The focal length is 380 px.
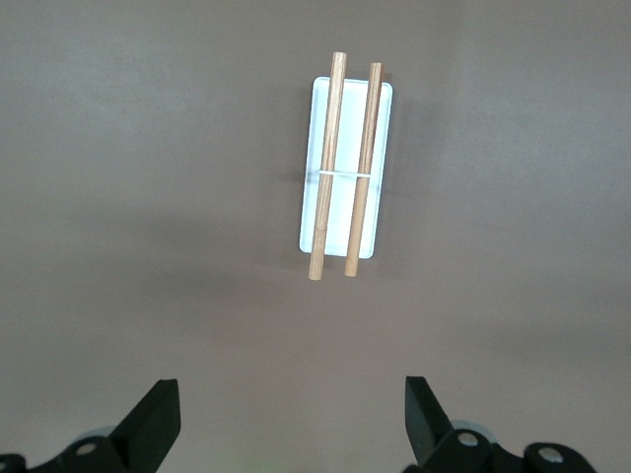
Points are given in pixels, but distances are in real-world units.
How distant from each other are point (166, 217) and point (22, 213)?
0.224 metres

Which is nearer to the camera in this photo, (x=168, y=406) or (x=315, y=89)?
(x=168, y=406)

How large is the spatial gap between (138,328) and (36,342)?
17.3 cm

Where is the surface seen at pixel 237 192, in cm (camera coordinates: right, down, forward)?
(-11.7, -6.9, 55.1)

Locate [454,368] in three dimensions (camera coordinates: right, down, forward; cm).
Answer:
(20.6, 19.4, 58.0)

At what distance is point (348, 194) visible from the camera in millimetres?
502

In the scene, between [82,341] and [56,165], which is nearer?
[56,165]

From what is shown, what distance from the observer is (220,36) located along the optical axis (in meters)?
0.515

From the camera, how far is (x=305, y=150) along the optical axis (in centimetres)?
53.5

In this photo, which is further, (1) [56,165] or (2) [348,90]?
(1) [56,165]

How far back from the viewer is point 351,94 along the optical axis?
0.497m

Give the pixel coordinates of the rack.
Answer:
[345, 168]

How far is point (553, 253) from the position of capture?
1.774ft

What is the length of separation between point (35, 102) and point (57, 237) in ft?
0.645

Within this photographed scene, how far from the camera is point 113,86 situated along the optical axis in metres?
0.534

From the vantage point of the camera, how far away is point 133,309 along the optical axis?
592 mm

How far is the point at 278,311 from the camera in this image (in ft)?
1.903

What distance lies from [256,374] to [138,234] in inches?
11.13
